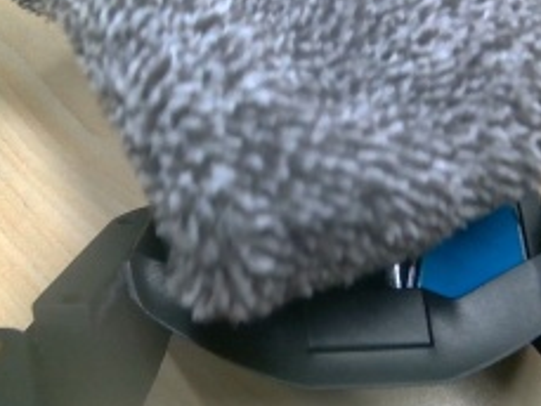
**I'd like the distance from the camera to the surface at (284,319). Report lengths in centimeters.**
about 6.1 centimeters

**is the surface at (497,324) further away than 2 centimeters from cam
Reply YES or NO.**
YES

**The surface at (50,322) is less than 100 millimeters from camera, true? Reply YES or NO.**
YES

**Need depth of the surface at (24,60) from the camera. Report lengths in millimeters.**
about 146 millimeters

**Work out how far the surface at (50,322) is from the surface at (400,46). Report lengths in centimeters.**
about 5.4 centimeters

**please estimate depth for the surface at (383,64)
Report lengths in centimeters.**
about 6.4 centimeters

